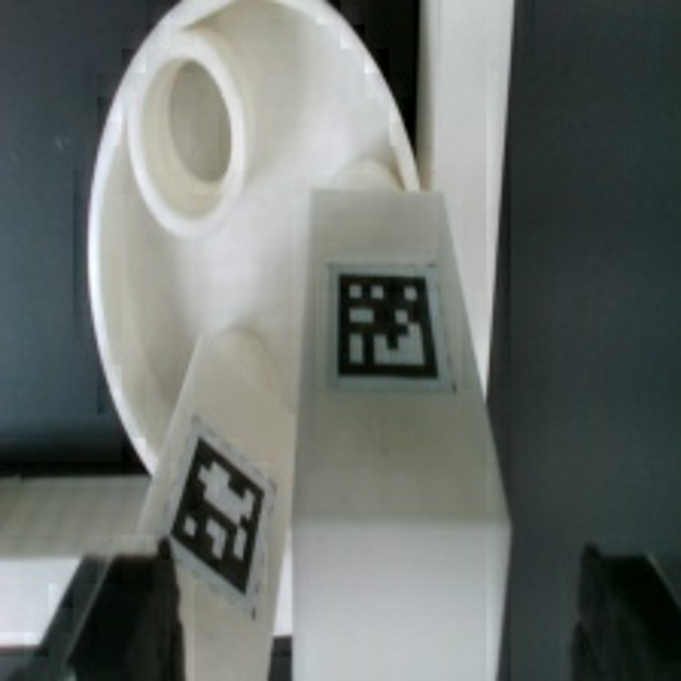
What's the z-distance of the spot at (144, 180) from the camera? About 13.6 centimetres.
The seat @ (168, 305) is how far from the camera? About 16.8 centimetres.
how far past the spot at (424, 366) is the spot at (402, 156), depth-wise About 4.4 centimetres.
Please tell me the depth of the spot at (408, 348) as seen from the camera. About 10.0 centimetres.
